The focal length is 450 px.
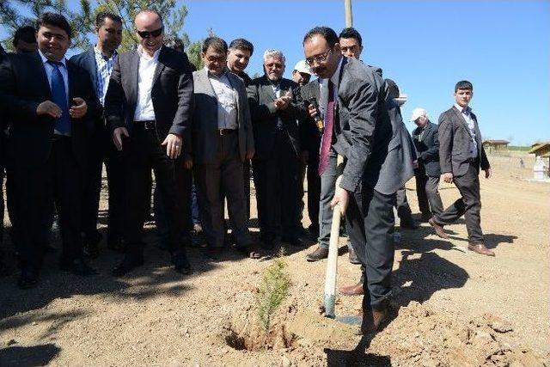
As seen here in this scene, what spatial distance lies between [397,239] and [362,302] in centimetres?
217

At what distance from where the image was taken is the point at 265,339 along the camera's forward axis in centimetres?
305

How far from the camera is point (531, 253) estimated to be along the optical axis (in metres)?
5.52

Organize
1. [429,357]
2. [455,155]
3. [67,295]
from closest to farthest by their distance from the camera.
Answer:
[429,357] < [67,295] < [455,155]

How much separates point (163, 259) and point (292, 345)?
191 centimetres

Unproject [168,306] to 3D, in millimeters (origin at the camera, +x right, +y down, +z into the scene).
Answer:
(-783, 907, 3350)

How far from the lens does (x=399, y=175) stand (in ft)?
10.2

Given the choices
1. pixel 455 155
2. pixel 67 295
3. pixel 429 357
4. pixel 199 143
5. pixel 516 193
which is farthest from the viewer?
pixel 516 193

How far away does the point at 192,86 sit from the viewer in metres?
3.91

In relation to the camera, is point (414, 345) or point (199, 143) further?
point (199, 143)

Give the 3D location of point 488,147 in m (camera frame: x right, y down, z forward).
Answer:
(26.43, -4.47, 56.16)

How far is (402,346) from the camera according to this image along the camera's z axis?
2869 millimetres

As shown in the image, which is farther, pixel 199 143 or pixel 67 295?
pixel 199 143

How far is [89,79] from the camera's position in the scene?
3947 mm

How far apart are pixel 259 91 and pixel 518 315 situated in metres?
3.15

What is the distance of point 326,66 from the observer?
3.04 metres

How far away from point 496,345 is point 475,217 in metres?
2.55

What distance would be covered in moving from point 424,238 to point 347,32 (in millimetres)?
2735

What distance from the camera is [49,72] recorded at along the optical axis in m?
3.71

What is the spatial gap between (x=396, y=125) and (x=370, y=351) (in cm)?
151

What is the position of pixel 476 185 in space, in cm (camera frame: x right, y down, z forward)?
(230, 2, 518)

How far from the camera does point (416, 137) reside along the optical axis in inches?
289
